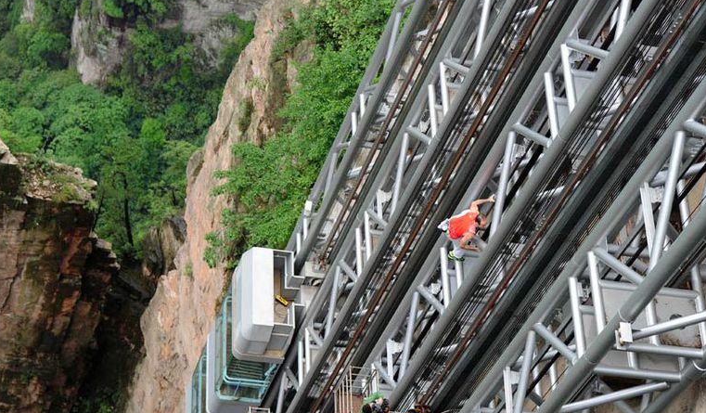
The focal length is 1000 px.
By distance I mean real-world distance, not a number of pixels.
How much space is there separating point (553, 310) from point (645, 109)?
8.84 feet

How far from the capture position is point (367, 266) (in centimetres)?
1667

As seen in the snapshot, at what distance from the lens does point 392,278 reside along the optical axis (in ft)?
54.3

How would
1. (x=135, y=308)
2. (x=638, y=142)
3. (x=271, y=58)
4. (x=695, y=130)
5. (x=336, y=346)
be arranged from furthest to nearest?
(x=135, y=308) > (x=271, y=58) > (x=336, y=346) > (x=638, y=142) > (x=695, y=130)

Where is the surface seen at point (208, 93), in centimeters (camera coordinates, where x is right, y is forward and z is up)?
(-719, 4970, 562)

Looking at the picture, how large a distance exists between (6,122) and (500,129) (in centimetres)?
3517

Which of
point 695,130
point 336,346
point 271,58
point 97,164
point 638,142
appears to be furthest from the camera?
point 97,164

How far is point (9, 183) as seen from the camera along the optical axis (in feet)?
103

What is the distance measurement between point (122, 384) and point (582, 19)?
26.8 m

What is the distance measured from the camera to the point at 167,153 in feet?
146

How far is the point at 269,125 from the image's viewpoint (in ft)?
81.8

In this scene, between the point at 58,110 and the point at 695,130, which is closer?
the point at 695,130

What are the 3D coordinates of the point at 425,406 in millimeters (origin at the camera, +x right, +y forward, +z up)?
(1099, 15174, -3030)

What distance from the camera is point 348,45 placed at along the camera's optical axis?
22.8 m

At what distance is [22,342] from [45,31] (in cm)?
2369

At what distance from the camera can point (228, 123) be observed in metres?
27.2

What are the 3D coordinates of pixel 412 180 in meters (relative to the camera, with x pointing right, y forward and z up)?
(0.95, 16.10, 0.42)

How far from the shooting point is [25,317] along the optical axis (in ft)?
110

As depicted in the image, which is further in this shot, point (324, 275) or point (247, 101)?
point (247, 101)

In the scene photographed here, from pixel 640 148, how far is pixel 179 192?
3246cm

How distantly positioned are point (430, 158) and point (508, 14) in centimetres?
262

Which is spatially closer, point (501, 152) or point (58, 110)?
point (501, 152)

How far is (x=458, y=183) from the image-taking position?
15567 mm
